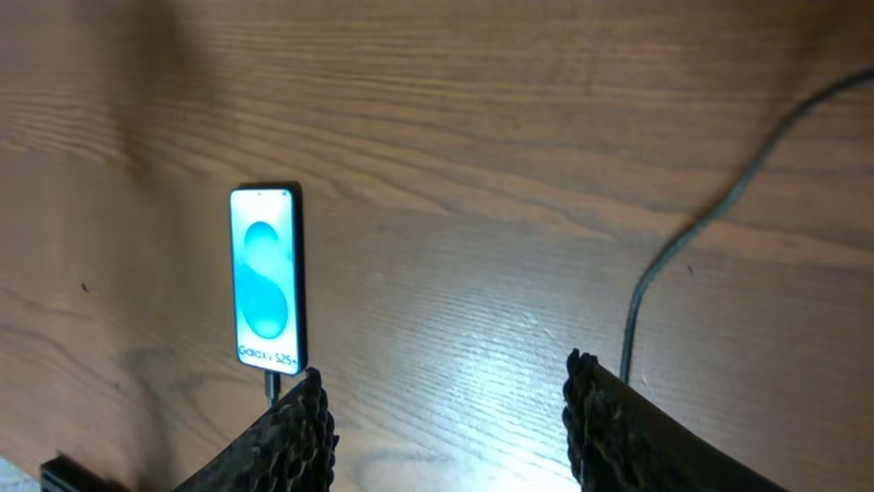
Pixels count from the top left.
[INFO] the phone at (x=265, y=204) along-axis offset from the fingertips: 27.2cm.
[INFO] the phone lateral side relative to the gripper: Left.
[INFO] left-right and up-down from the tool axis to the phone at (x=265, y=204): Left: 14.0cm; down: 5.1cm.
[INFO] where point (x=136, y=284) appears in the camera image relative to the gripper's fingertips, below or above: Above.
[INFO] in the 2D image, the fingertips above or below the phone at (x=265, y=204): Below.
